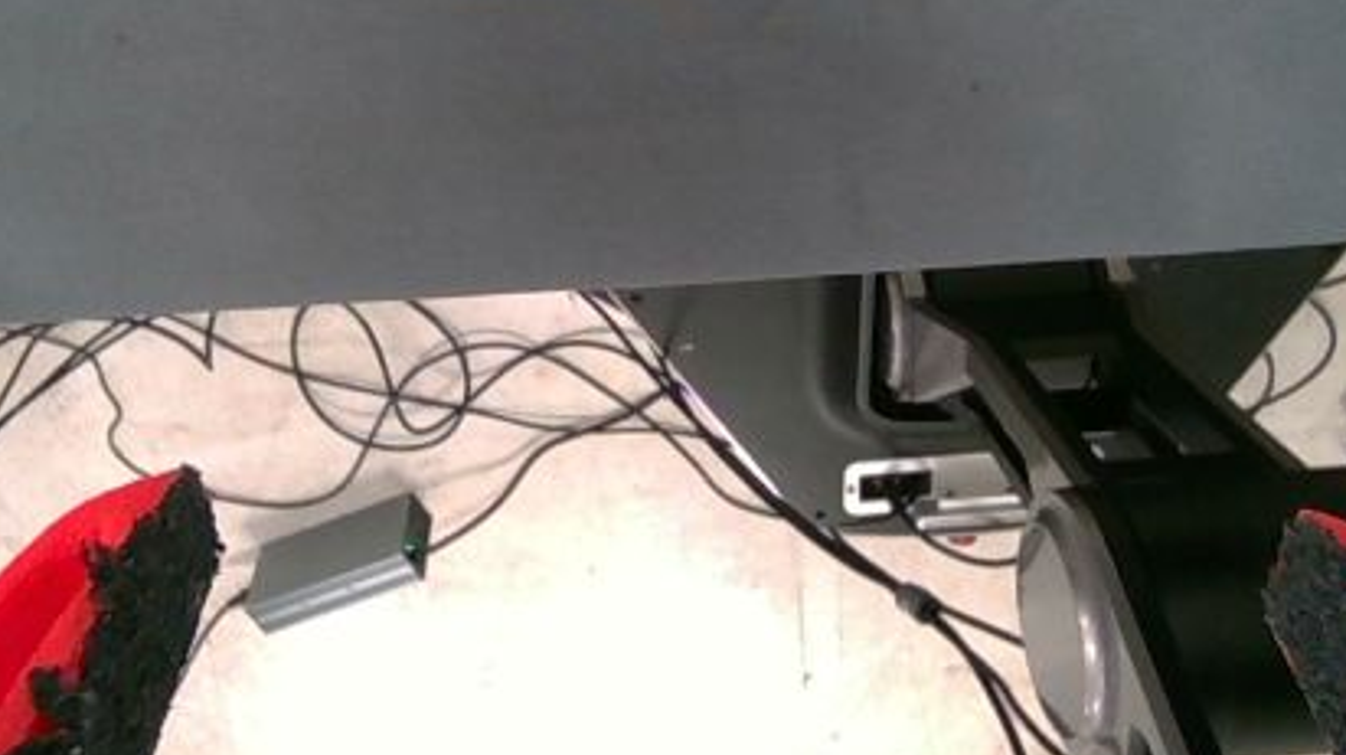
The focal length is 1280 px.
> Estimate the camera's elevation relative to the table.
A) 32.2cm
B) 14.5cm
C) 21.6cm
C) 21.6cm
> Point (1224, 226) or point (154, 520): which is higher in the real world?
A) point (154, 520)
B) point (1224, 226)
A) point (154, 520)
